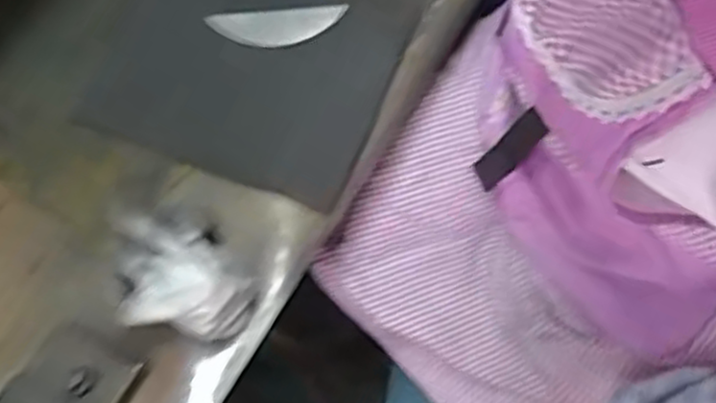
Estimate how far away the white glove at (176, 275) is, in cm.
47.4
